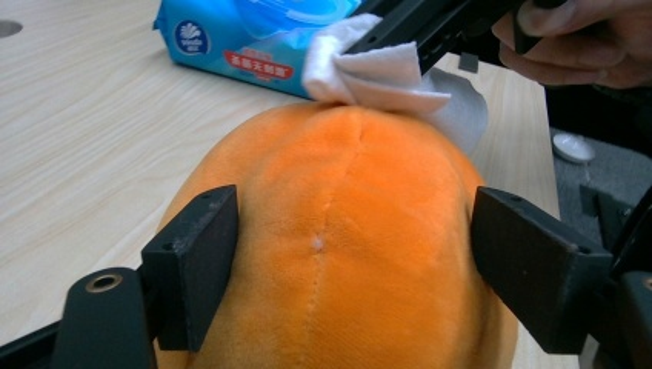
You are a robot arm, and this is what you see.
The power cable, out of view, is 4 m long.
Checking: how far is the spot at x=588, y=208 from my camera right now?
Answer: Around 1.196 m
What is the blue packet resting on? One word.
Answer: Table
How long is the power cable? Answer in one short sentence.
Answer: The power cable is 4 m long.
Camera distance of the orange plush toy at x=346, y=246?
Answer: Around 0.073 m
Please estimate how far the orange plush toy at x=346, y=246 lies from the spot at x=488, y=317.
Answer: Around 0.041 m
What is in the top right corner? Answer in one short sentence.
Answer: It is part of a person's hand.
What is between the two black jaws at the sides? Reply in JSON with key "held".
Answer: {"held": "orange plush toy"}
